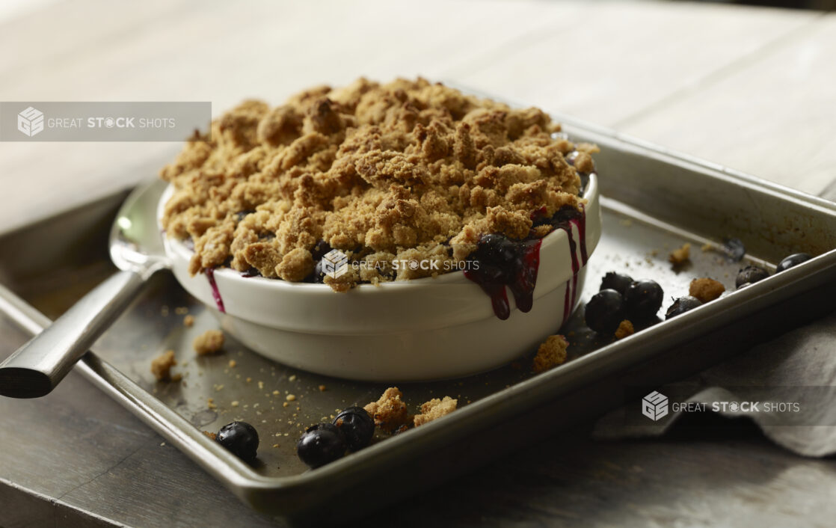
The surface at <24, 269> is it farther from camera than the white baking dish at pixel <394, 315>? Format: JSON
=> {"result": true}
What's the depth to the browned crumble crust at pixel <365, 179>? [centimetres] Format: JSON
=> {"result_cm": 51.4}
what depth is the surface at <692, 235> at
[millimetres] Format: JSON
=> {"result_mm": 585}
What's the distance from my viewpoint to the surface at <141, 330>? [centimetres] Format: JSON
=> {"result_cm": 59.2}
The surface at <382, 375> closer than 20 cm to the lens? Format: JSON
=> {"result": false}
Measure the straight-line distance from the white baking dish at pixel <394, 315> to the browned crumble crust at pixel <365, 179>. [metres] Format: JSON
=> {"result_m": 0.065}
